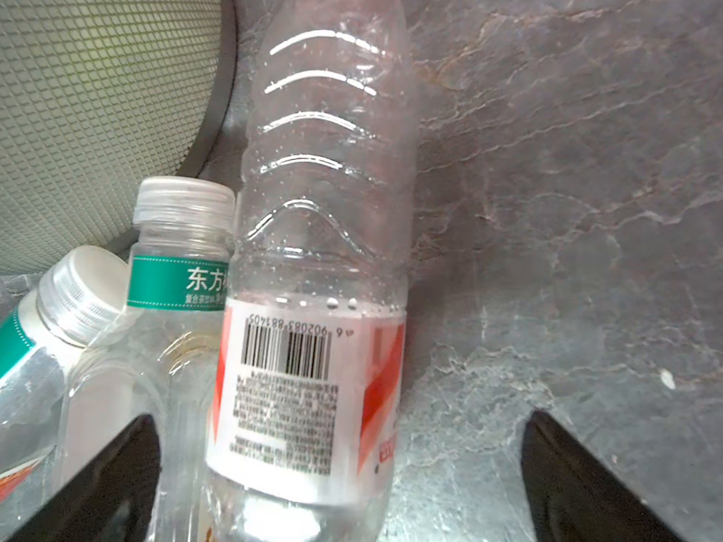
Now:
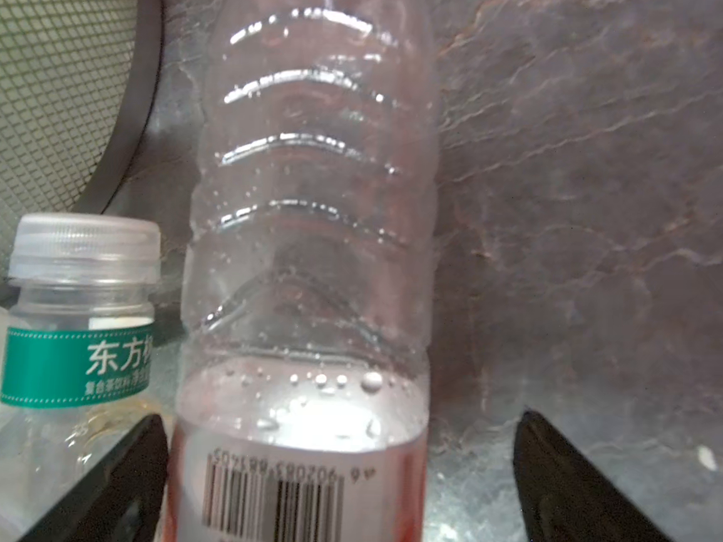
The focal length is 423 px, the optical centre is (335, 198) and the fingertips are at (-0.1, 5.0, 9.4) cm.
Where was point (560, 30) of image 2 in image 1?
[548, 40]
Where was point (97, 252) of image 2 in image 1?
[193, 204]
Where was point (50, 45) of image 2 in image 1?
[158, 61]
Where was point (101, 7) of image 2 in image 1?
[196, 33]
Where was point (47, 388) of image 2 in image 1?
[161, 296]
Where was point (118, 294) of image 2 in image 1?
[207, 236]
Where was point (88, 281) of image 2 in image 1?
[187, 224]
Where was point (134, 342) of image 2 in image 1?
[218, 272]
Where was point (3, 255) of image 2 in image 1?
[120, 213]
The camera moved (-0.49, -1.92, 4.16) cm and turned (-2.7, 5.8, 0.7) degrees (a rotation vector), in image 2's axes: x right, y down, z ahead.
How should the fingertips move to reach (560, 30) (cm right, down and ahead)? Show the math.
Match in image 1: (548, 40)
Lens distortion: small
Without the rotation = (548, 40) rotated by (2.7, -5.8, -0.7) degrees = (498, 22)
Disparity in x = 498 − 560 = -62 px
Pixels from centre = 498 − 335 = 163 px
Depth = (focal length × move right − pixels from centre × move ahead) ÷ disparity = (423 × (-0.49) − 163 × 4.16) ÷ (-62) = (-207.27 − 678.08) ÷ (-62) = -885.35 ÷ (-62) = 14.3 cm
Right of the camera ≈ 7.6 cm
Down from the camera ≈ -5.3 cm
From the fingertips = (right, down, depth) − fingertips = (7.6, -5.3, 14.3) − (-0.1, 5.0, 9.4) = (7.7, -10.3, 4.9) cm
Would the fingertips close on that exact spot? no
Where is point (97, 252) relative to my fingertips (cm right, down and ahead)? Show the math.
Match in image 1: (193, 204)
Lens distortion: small
Without the rotation = (193, 204) rotated by (2.7, -5.8, -0.7) degrees = (143, 186)
Disparity in y = 186 − 252 = -66 px
Pixels from centre = 186 − 198 = -12 px
Depth = (focal length × move down − pixels from centre × move ahead) ÷ disparity = (423 × (-1.92) − (-12) × 4.16) ÷ (-66) = (-812.16 − (-49.92)) ÷ (-66) = -762.24 ÷ (-66) = 11.5 cm
Right of the camera = (x − centre x) × depth ÷ focal length = (97 − 335) × 11.5 ÷ 423 = -6.5 cm
Down from the camera = (y − centre y) × depth ÷ focal length = (252 − 198) × 11.5 ÷ 423 = 1.5 cm
From the fingertips = (right, down, depth) − fingertips = (-6.5, 1.5, 11.5) − (-0.1, 5.0, 9.4) = (-6.4, -3.5, 2.1) cm
Would the fingertips close on that exact spot? no
